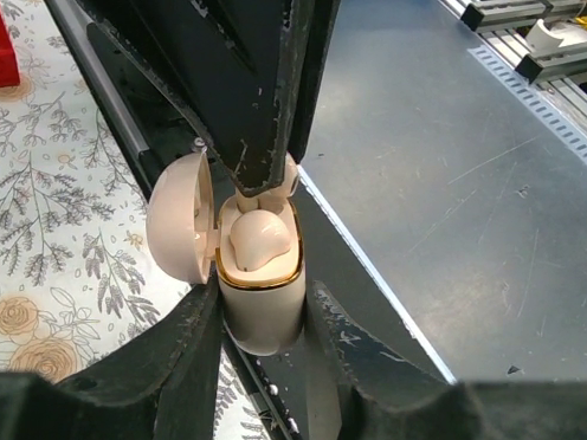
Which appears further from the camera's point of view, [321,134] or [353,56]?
[353,56]

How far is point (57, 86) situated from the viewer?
0.444 meters

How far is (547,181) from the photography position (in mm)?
553

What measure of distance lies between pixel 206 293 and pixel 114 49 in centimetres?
42.5

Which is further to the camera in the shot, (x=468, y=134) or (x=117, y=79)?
(x=468, y=134)

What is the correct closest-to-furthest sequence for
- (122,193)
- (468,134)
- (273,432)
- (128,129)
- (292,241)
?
1. (292,241)
2. (273,432)
3. (122,193)
4. (128,129)
5. (468,134)

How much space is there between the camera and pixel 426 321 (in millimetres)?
401

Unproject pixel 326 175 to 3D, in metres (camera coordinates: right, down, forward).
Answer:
(0.029, -0.040, 0.467)

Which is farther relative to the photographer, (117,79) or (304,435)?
(117,79)

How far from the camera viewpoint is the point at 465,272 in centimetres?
44.4

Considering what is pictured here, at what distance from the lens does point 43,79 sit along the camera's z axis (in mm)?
445

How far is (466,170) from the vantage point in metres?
0.527

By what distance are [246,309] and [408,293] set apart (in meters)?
0.310

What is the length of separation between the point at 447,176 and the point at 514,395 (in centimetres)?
50.2

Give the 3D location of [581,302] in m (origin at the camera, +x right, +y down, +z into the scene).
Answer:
(0.255, 0.073, 0.461)

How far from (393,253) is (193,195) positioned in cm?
33.4

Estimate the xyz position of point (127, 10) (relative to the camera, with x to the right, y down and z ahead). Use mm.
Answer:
(-42, -53, 126)

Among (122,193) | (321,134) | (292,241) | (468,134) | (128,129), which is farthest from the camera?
(468,134)

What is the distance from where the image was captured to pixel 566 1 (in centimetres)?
80.4

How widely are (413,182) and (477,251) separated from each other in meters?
0.086

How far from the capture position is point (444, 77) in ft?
2.036

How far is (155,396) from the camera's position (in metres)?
0.065

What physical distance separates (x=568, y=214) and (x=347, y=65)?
0.282m
